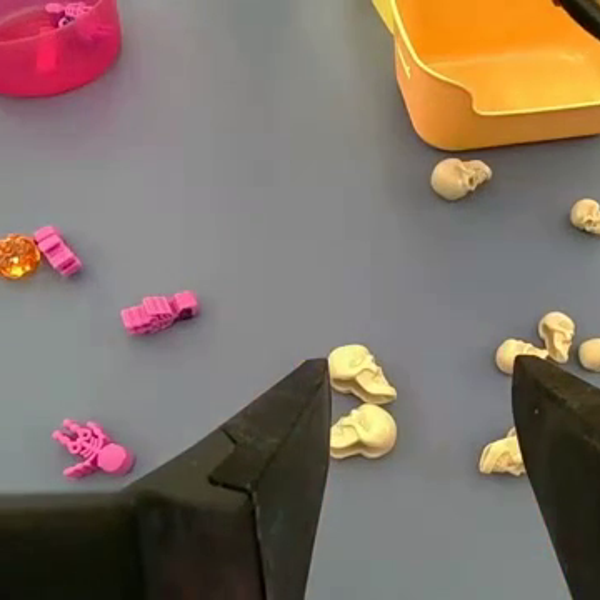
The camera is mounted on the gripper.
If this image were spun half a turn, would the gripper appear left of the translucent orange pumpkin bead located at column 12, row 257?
Yes.
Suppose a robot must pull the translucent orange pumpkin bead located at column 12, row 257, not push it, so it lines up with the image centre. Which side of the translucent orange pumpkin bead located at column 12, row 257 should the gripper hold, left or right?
Right.
